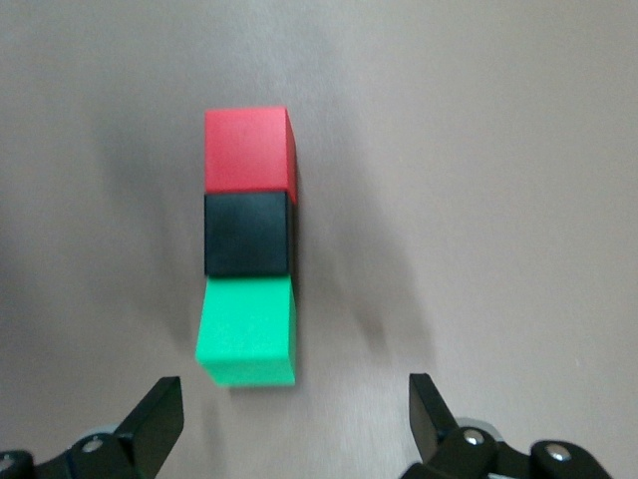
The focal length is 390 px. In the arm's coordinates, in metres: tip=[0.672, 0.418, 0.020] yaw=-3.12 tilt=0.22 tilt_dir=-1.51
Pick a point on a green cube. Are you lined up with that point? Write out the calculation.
Green cube: pixel (246, 343)
Where the gripper would land: (295, 381)
Gap right in the image: about -0.017 m
Gap up in the image: about 0.020 m
Image right, in the arm's axes = (cos(yaw), sin(yaw)) = (cos(-3.12), sin(-3.12)) = (-1.000, -0.022)
Image up, in the arm's axes = (-sin(yaw), cos(yaw)) = (0.022, -1.000)
Move = gap right * image right + gap up * image up = -0.017 * (-1.000, -0.022) + 0.020 * (0.022, -1.000) = (0.017, -0.020) m
New position = tip + move = (0.672, 0.418) + (0.017, -0.020) = (0.689, 0.398) m
Distance to move = sqrt(0.017^2 + (-0.020)^2) = 0.026 m
Lined up (within 0.02 m)? 0.026 >= 0.02, so no
